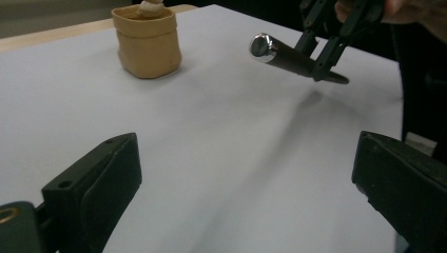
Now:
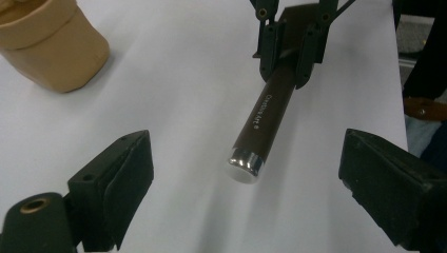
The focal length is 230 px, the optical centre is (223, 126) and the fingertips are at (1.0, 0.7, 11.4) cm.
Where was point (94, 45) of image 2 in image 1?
[174, 55]
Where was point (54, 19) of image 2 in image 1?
[162, 28]
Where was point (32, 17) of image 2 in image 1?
[150, 22]
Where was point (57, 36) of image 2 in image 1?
[158, 38]
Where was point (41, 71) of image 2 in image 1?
[136, 56]
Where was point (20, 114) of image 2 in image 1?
[104, 81]
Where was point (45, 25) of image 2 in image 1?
[155, 29]
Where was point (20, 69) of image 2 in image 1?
[123, 51]
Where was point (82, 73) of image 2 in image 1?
[158, 69]
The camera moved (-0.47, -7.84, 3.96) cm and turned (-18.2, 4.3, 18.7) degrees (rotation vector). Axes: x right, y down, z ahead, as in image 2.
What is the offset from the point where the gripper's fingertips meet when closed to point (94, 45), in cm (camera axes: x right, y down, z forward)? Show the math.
Same point in image 1: (174, 55)
Lens distortion: small
Without the rotation = (174, 55) rotated by (18.2, -4.3, -18.7) degrees = (109, -11)
Shift in y = -11 − 45 = -56 px
Pixels from centre = -11 − 126 = -137 px
Depth = (focal length × move down − pixels from centre × move ahead) ÷ shift = (230 × (-7.84) − (-137) × 3.96) ÷ (-56) = (-1803.2 − (-542.52)) ÷ (-56) = -1260.68 ÷ (-56) = 22.5 cm
Right of the camera ≈ -12.8 cm
Down from the camera ≈ -8.0 cm
Offset = (right, down, depth) − fingertips = (-12.8, -8.0, 22.5) − (1.0, 0.7, 11.4) = (-13.8, -8.7, 11.1) cm
Between the fingers? no
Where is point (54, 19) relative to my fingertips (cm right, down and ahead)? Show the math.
Same point in image 1: (162, 28)
Lens distortion: small
Without the rotation = (162, 28) rotated by (18.2, -4.3, -18.7) degrees = (79, -42)
Shift in y = -42 − 19 = -61 px
Pixels from centre = -42 − 126 = -168 px
Depth = (focal length × move down − pixels from centre × move ahead) ÷ shift = (230 × (-7.84) − (-168) × 3.96) ÷ (-61) = (-1803.2 − (-665.28)) ÷ (-61) = -1137.92 ÷ (-61) = 18.7 cm
Right of the camera ≈ -14.0 cm
Down from the camera ≈ -8.9 cm
Offset = (right, down, depth) − fingertips = (-14.0, -8.9, 18.7) − (1.0, 0.7, 11.4) = (-15.0, -9.6, 7.3) cm
Between the fingers? no
